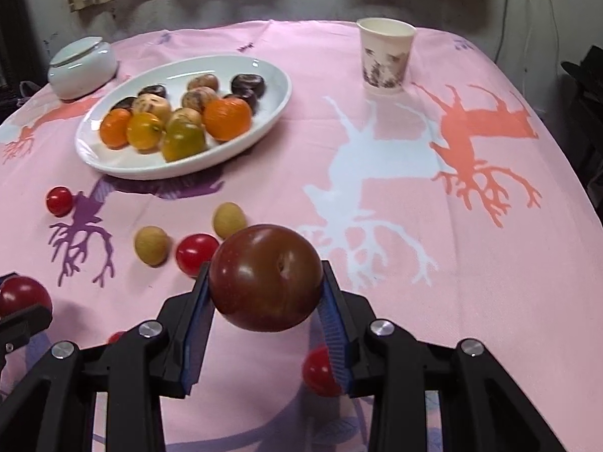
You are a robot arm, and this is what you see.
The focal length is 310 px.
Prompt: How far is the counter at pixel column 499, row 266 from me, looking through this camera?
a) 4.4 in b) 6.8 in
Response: b

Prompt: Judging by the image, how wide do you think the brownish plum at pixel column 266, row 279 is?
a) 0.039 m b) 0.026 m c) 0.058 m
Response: a

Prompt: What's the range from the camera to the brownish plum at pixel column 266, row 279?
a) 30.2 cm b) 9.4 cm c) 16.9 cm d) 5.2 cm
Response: b

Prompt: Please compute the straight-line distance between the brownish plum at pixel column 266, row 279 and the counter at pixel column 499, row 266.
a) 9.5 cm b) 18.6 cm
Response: b

